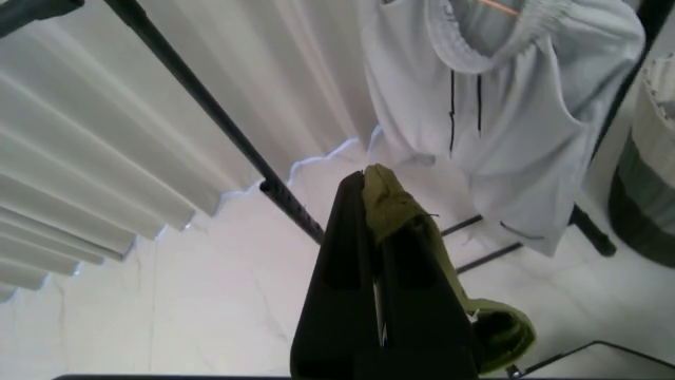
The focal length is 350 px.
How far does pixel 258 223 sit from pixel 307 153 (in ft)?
1.275

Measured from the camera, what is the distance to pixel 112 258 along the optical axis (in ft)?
5.563

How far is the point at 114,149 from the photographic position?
1229mm

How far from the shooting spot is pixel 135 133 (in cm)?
123.6

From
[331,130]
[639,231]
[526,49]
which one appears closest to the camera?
[526,49]

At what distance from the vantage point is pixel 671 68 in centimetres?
83.5

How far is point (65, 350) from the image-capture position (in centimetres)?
155.0

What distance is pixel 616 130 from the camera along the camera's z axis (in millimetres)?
1222

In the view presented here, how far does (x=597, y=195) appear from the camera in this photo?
1.134m

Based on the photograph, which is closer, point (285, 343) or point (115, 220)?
point (285, 343)

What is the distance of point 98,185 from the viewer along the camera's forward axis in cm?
132.3

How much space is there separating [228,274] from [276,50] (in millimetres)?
937

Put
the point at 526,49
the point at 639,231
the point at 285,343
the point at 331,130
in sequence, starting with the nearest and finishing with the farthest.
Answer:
the point at 526,49 → the point at 639,231 → the point at 285,343 → the point at 331,130

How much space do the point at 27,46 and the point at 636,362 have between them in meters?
1.652

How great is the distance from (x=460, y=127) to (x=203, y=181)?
1.265 meters

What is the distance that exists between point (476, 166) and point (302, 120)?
898 millimetres

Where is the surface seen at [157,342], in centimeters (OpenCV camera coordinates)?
(-74.3, 62.1, 141.5)

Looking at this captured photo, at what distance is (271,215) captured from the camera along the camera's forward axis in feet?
5.116

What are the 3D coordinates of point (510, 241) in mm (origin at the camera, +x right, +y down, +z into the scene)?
(595, 161, 1156)

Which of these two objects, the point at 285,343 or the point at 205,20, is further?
the point at 285,343

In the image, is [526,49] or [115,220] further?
[115,220]

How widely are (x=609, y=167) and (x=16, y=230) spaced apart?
229.9cm

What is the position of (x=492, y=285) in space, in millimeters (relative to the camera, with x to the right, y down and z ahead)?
(511, 300, 1115)
